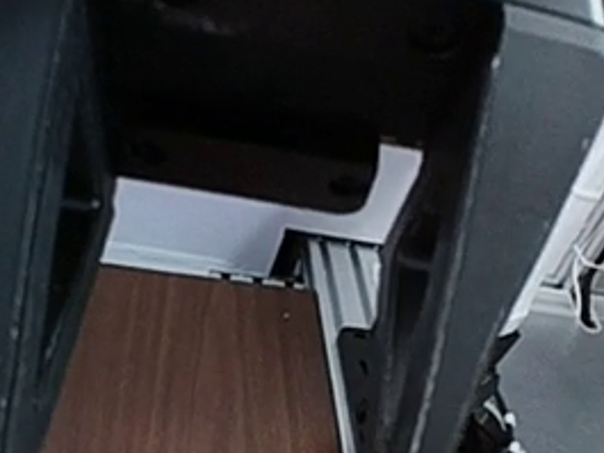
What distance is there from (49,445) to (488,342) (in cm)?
44.5

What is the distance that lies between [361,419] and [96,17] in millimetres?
496

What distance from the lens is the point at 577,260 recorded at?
0.770m

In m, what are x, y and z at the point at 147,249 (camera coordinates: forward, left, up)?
(0.696, 0.143, -0.021)

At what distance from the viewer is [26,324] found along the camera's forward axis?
0.305 ft

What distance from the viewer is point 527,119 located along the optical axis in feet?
0.338

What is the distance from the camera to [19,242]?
0.092m

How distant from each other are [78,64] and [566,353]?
682 mm

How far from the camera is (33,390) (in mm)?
101

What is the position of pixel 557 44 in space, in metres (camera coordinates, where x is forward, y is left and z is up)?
(0.105, -0.037, 0.026)

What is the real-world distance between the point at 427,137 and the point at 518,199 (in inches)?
1.39

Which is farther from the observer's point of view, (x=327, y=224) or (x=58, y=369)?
(x=327, y=224)

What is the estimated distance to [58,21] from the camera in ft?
0.318

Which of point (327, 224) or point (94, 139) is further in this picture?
point (327, 224)

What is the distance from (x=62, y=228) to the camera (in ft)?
0.427

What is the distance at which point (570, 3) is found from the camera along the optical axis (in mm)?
110

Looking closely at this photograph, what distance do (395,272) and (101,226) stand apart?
55 mm

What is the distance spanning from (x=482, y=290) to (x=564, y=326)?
27.03 inches

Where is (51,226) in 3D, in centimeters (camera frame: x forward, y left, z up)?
(9.7, 3.3, 0.0)

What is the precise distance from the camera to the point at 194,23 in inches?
4.64
